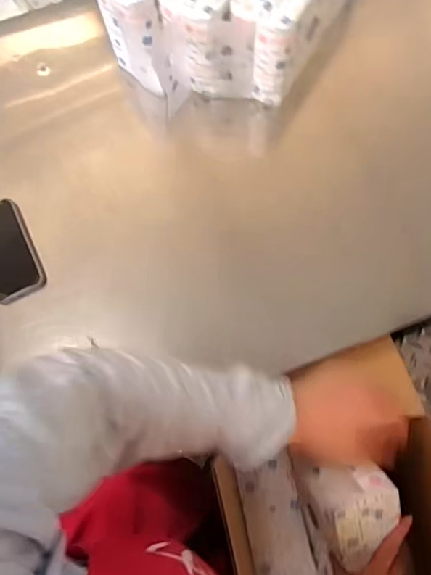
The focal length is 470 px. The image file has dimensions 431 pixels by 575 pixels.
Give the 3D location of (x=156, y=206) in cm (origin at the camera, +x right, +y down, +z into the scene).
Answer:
(-9.2, -12.8, 73.2)

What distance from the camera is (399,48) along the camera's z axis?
0.722 meters

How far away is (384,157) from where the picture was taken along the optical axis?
0.773 metres

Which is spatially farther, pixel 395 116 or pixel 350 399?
pixel 395 116

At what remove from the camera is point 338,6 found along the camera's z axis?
71.8cm

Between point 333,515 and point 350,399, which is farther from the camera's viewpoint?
point 333,515

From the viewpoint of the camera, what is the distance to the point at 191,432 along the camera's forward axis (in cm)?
40.5

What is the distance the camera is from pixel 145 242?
0.721 meters

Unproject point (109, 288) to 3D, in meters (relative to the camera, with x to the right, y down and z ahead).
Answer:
(-0.155, 0.000, 0.692)

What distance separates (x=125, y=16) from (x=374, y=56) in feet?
1.280

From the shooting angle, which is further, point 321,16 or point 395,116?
point 395,116

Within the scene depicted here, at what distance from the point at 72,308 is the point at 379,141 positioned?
54.9cm

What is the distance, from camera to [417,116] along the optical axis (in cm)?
74.4

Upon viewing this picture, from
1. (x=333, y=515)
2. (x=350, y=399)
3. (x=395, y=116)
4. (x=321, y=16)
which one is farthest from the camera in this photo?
(x=395, y=116)

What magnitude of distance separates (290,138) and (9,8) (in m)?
0.742

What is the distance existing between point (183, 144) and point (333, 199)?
27.0cm

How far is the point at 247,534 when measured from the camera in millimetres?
712

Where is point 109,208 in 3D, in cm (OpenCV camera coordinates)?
(-15.6, -11.9, 69.5)

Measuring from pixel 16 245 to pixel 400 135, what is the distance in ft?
2.032

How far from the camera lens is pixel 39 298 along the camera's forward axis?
653mm

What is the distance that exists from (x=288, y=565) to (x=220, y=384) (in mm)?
432

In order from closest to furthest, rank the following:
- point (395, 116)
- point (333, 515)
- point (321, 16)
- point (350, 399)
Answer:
1. point (350, 399)
2. point (333, 515)
3. point (321, 16)
4. point (395, 116)

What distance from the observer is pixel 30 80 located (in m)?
0.751
